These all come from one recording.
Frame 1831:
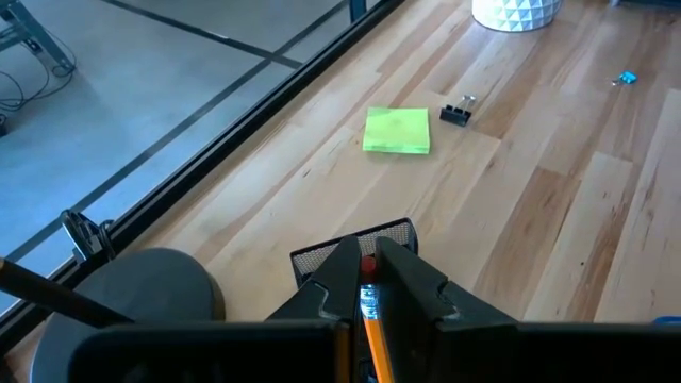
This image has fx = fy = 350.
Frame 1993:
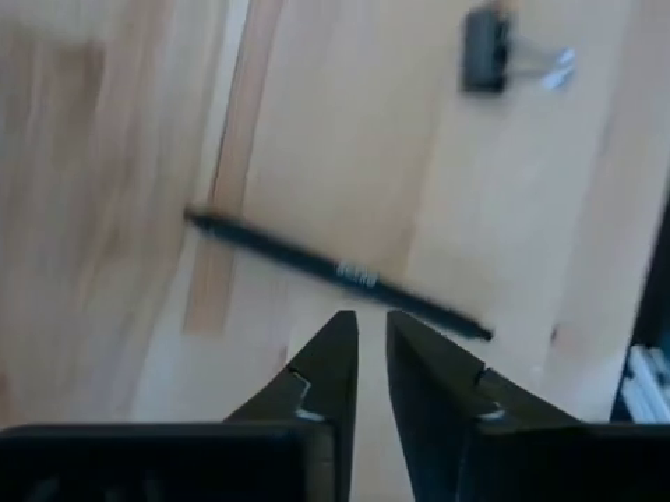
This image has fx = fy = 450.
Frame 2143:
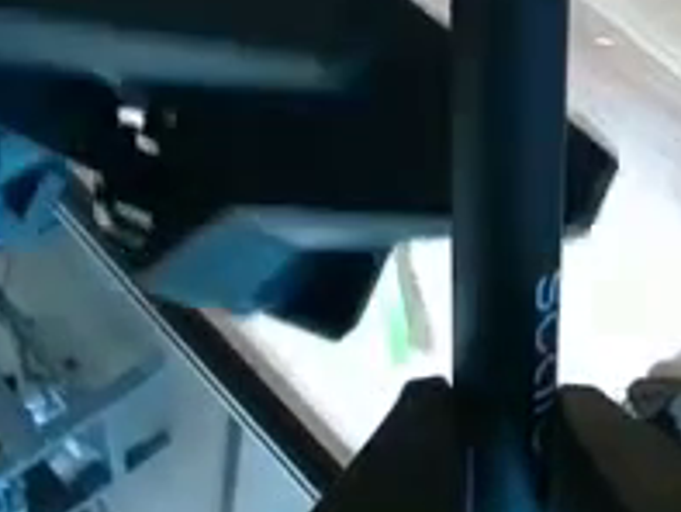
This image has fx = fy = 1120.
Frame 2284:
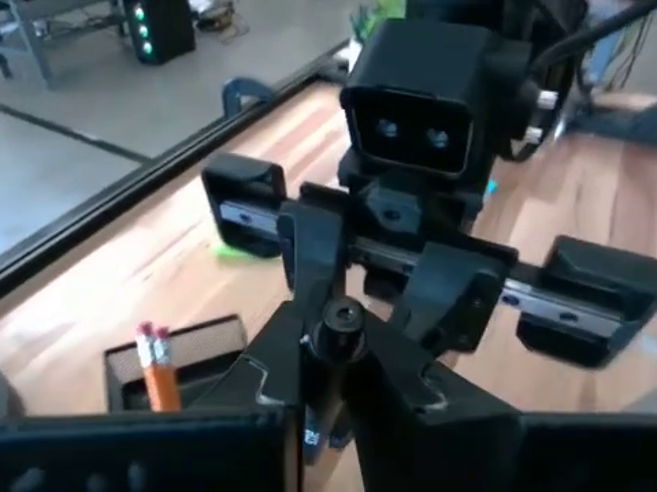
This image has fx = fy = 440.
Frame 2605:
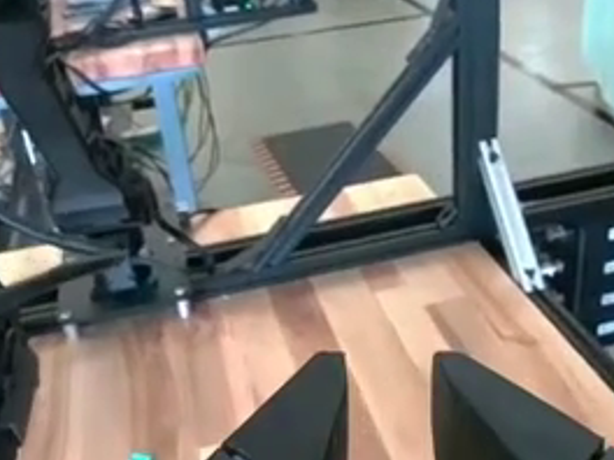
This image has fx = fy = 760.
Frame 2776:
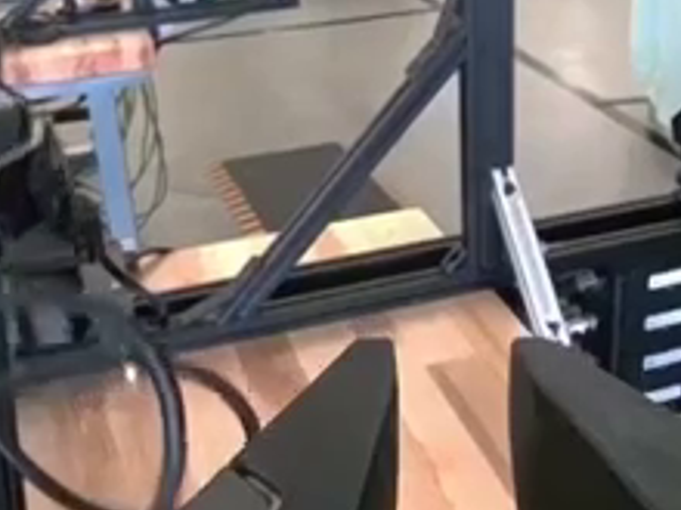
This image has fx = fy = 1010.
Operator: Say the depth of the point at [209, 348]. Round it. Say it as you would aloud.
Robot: thirty-two inches
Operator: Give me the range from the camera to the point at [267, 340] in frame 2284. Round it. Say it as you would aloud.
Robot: three inches
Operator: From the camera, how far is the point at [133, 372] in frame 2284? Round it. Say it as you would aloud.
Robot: thirteen inches
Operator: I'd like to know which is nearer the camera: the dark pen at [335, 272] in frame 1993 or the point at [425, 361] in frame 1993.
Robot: the point at [425, 361] in frame 1993
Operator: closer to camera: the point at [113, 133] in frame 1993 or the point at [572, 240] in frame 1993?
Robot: the point at [113, 133] in frame 1993
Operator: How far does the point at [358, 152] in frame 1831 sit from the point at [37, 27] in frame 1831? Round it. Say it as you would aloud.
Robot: one hundred seventeen inches
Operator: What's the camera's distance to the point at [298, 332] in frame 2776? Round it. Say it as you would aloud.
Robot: thirty-three inches
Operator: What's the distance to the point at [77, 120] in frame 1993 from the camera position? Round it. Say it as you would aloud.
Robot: six inches
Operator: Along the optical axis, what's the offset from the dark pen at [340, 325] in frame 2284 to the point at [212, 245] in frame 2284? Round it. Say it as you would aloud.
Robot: sixteen inches
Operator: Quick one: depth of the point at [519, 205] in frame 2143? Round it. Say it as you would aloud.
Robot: four inches
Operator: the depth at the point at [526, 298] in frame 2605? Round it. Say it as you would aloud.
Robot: twenty-seven inches
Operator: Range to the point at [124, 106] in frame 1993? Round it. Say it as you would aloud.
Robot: seven inches
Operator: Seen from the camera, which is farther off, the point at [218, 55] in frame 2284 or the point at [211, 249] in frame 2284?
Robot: the point at [218, 55] in frame 2284
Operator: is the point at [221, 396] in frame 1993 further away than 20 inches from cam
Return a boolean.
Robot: false
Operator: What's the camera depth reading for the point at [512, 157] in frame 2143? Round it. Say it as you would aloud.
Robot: four inches
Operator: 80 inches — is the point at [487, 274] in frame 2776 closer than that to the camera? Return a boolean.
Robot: true
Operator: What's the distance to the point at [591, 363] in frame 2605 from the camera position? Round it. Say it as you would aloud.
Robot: twenty-four inches
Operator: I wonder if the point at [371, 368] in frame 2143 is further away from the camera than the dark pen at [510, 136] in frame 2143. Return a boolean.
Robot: true
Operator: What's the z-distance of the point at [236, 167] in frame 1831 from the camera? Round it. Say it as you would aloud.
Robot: seventeen inches
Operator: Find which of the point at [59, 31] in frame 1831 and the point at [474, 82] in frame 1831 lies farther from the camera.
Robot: the point at [59, 31] in frame 1831
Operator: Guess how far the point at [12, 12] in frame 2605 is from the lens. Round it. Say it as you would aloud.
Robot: sixteen inches
